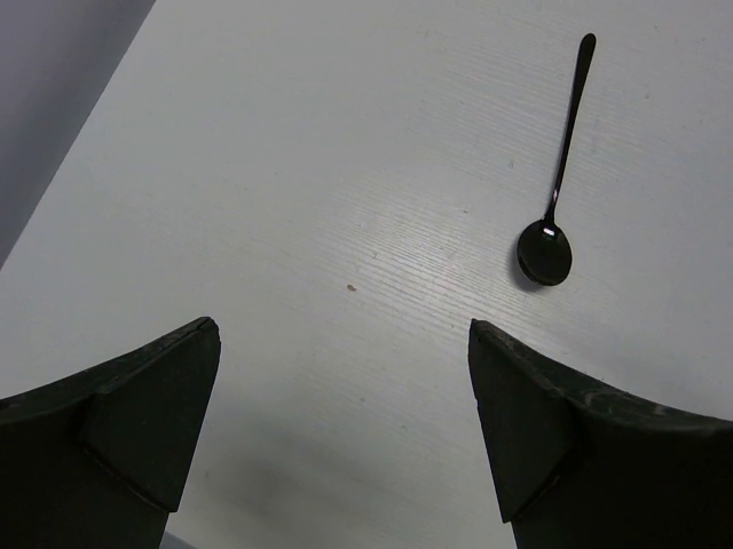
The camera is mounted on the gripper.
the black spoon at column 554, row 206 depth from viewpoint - 33.0 centimeters.
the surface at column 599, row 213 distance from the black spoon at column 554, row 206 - 3.4 centimeters.
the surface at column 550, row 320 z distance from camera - 32.0 centimeters.
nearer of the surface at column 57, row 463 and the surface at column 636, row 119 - The surface at column 57, row 463.
